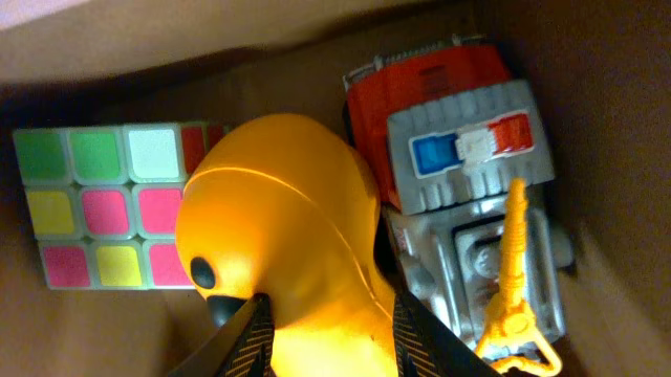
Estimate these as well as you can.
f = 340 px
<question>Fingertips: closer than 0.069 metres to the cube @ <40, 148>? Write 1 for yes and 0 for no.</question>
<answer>0</answer>
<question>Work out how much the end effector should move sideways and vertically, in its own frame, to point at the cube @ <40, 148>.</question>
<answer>0.096 metres to the left; 0.036 metres up</answer>
